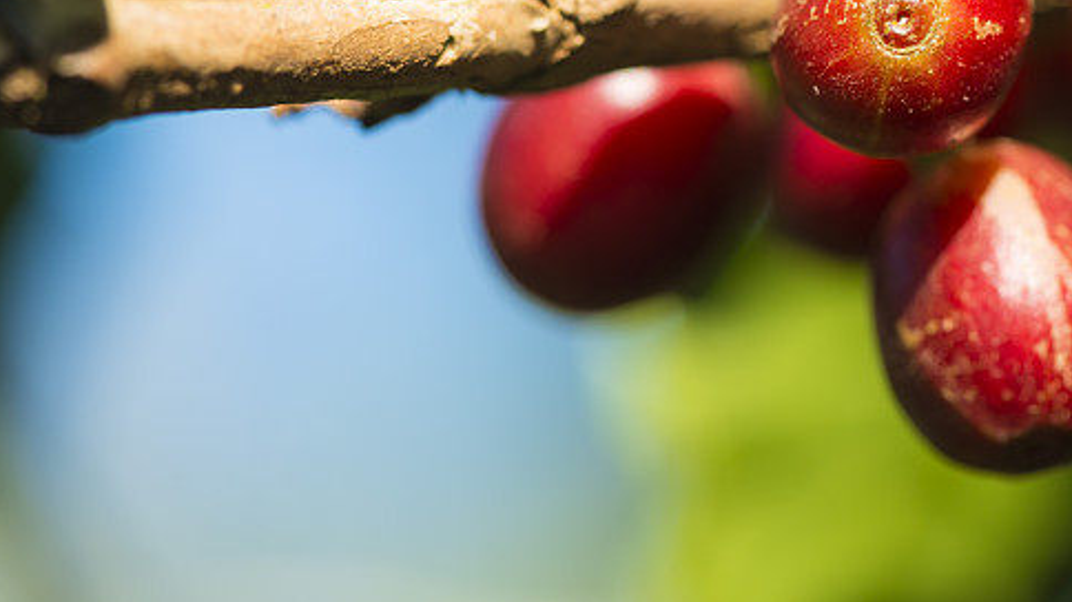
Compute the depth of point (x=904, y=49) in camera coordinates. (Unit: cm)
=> I'd say 10.0 cm.
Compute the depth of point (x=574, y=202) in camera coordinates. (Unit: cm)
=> I'd say 13.5 cm.
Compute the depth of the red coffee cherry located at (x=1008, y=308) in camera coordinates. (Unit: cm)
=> I'd say 11.1 cm.
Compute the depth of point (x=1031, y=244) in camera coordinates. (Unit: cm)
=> I'd say 11.2 cm.
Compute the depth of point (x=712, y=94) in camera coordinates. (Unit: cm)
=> I'd say 14.0 cm.
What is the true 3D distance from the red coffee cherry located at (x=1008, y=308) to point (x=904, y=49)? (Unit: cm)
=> Estimated: 1.7 cm.
